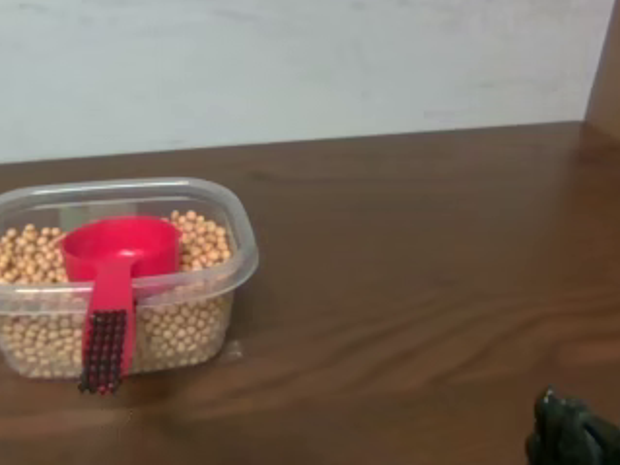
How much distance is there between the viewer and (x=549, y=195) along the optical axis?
58.0 centimetres

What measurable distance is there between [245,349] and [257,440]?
69mm

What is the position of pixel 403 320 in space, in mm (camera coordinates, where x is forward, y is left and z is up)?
(403, -55, -54)

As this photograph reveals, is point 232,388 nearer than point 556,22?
Yes

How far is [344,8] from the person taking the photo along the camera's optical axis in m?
0.608

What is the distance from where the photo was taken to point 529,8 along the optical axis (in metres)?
0.677

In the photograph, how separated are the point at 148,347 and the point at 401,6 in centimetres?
44.3

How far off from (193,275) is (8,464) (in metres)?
0.125

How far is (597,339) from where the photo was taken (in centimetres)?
40.6

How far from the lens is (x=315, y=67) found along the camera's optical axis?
62.5cm

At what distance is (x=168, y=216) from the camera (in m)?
0.385

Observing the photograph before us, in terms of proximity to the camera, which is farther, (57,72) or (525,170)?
(525,170)

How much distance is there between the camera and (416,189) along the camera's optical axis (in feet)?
1.865

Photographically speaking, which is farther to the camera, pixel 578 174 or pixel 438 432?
pixel 578 174

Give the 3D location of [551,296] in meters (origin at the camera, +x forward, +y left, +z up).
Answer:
(0.442, -0.154, -0.042)

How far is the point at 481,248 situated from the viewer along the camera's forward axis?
1.604 feet

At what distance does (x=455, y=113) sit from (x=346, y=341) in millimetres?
396

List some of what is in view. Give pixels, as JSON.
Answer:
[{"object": "red scoop", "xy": [113, 251]}]
